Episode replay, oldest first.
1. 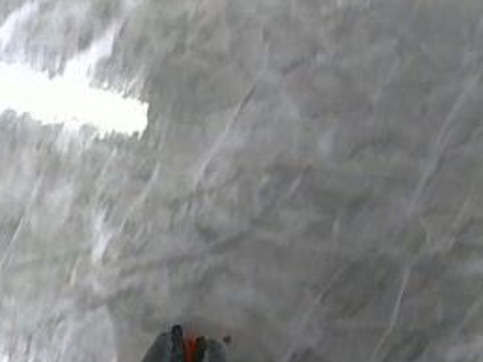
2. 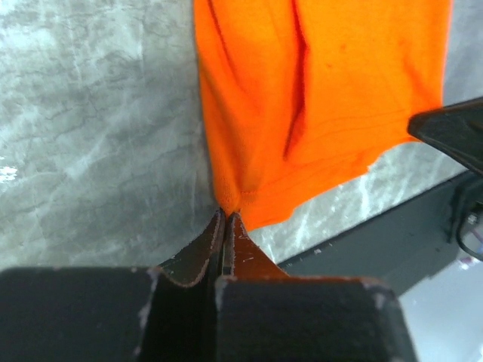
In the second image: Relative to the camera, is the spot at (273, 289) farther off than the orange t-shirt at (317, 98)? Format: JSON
{"value": false}
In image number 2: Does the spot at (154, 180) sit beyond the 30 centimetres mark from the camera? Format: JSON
{"value": false}
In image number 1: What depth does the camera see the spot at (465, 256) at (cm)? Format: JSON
{"value_cm": 15.2}
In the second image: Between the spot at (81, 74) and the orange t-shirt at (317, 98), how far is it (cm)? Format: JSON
{"value_cm": 11.2}
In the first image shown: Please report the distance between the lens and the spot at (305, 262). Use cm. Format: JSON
{"value_cm": 15.1}
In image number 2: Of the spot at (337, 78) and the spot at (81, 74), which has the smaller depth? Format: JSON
{"value": "spot at (81, 74)"}
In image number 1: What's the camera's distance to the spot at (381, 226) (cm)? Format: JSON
{"value_cm": 15.1}
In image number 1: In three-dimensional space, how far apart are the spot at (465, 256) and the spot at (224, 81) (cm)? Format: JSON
{"value_cm": 6.1}
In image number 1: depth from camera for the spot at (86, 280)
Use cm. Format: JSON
{"value_cm": 15.0}
